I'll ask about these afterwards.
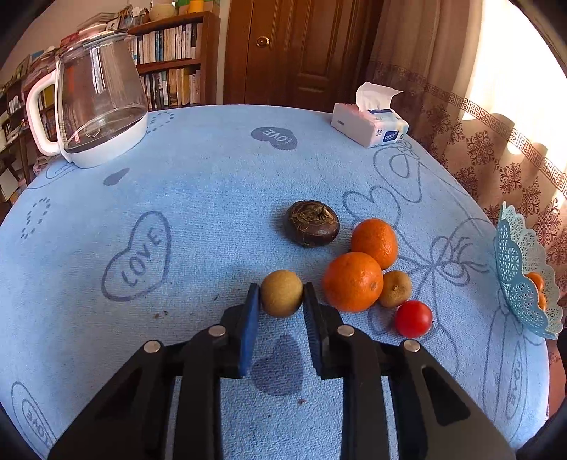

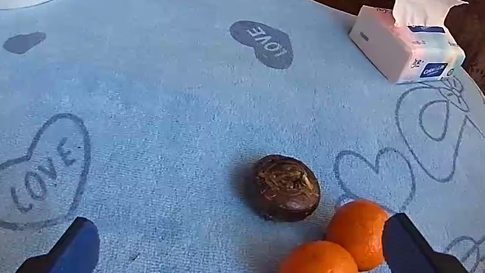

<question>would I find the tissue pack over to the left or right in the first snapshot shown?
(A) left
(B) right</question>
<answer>B</answer>
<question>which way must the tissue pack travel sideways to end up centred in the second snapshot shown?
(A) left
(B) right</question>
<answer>A</answer>
